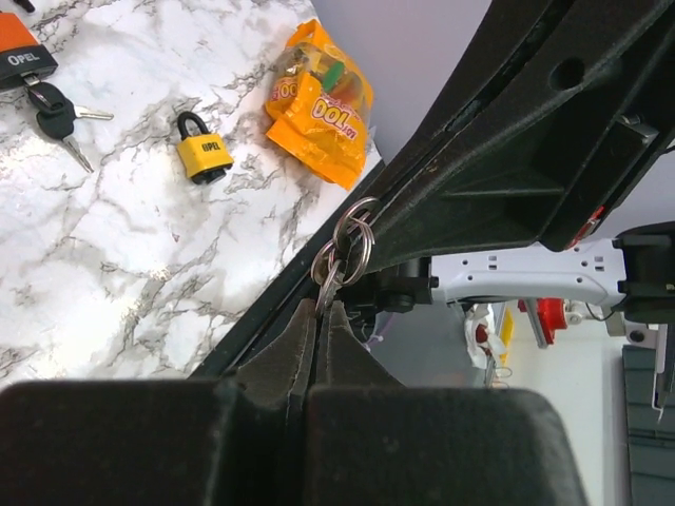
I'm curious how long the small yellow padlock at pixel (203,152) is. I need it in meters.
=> Approximately 0.072 meters.
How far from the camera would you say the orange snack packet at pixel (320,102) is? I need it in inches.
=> Roughly 19.7 inches from the viewpoint.
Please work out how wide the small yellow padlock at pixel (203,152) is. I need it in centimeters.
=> Probably around 4.5 centimeters.
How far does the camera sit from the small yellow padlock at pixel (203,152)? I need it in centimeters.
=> About 39.5 centimeters.
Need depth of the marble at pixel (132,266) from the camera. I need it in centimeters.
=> About 35.6 centimeters from the camera.
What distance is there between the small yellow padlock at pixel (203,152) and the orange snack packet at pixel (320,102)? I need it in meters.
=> Looks like 0.174 meters.
